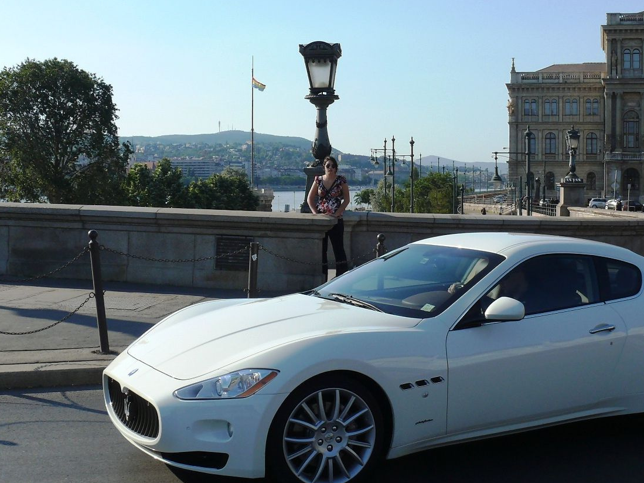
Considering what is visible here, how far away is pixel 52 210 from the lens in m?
12.6

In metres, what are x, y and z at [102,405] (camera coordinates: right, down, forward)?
(-1.72, 1.28, 6.81)

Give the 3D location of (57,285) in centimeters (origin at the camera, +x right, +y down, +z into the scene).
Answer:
(-368, 61, 1205)

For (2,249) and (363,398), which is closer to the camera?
(363,398)

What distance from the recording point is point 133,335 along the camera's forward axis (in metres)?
8.67

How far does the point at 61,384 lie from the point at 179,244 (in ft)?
16.7

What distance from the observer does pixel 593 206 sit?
7126cm

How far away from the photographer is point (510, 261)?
18.2 ft

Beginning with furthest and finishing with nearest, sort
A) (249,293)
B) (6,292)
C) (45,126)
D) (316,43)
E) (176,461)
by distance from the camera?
(45,126) → (316,43) → (6,292) → (249,293) → (176,461)

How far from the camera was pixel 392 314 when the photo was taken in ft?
17.3

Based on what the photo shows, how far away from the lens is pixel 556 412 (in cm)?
549

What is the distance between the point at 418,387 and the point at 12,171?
66.6m

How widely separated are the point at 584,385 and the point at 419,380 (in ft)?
4.39

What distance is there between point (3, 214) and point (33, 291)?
6.61 feet

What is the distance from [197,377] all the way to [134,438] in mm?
542

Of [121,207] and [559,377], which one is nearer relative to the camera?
[559,377]

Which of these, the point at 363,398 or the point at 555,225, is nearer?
the point at 363,398

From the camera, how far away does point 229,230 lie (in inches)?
483

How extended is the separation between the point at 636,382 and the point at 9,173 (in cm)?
6646

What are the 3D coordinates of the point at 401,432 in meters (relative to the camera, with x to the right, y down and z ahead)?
(0.46, 1.09, 4.89)

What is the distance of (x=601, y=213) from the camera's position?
30.7m

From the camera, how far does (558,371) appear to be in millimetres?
5405

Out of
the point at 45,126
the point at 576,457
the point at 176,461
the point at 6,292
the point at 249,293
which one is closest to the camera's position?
the point at 176,461
